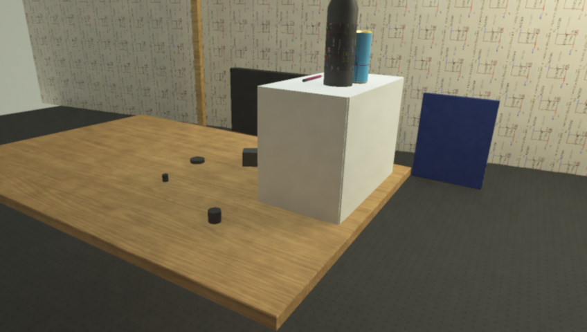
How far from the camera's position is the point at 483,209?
2515 millimetres

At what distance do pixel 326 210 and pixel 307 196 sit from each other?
0.059 meters

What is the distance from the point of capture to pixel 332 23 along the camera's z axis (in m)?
0.941

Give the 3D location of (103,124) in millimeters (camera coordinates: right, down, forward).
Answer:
(-868, -191, 1787)

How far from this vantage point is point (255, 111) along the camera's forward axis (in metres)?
2.791

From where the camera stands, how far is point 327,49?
974 mm

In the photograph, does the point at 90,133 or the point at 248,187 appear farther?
the point at 90,133

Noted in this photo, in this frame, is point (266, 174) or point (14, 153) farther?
point (14, 153)

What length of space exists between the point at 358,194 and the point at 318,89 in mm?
304

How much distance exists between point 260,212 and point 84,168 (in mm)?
652

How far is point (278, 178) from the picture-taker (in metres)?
1.009

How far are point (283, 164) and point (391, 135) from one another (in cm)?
40.7

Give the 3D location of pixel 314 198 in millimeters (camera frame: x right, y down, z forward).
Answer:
(52, 80, 970)

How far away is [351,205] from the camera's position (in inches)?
39.64

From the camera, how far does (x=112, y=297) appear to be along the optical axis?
1.622 m

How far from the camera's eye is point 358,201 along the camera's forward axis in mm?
1057

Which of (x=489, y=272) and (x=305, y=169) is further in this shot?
(x=489, y=272)
